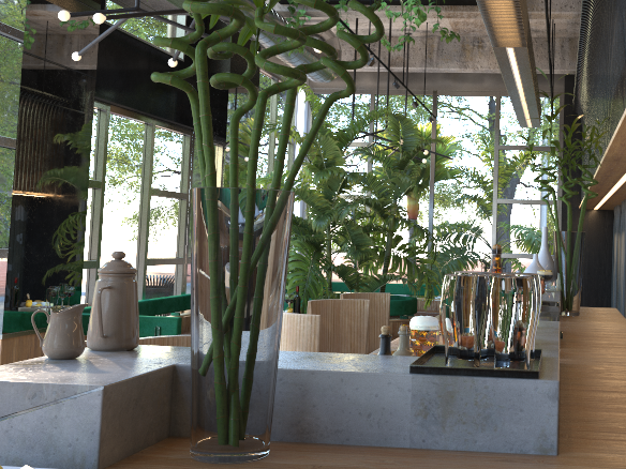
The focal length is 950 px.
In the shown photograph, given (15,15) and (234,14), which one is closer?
(234,14)

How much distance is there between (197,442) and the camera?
74.4 inches

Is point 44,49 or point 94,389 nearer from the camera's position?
point 94,389

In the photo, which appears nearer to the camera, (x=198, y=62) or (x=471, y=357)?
(x=198, y=62)

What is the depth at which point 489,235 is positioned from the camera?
14.1 m

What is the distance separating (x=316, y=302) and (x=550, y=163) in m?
9.03

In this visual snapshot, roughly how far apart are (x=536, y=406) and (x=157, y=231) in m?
8.48

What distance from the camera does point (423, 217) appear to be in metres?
14.4

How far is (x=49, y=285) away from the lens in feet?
24.1

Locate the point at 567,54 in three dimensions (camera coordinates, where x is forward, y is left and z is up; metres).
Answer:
(13.00, -3.57, 2.55)

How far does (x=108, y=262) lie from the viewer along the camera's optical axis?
93.9 inches

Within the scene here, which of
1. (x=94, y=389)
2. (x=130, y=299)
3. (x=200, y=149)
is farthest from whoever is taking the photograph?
(x=130, y=299)

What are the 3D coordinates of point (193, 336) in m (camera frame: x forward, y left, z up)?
(1.90, 0.22, -0.19)

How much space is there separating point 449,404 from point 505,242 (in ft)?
40.5

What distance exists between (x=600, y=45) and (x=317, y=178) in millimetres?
3962

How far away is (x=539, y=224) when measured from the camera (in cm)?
1393

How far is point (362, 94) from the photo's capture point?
14.7 metres

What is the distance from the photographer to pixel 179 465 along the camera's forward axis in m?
1.87

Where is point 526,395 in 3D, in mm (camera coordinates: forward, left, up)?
(1952, -440, -334)

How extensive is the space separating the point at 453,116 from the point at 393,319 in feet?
16.3

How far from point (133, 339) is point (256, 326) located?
605 millimetres

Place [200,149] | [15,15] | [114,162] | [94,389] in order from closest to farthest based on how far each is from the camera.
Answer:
[94,389], [200,149], [15,15], [114,162]

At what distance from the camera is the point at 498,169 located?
14.1m
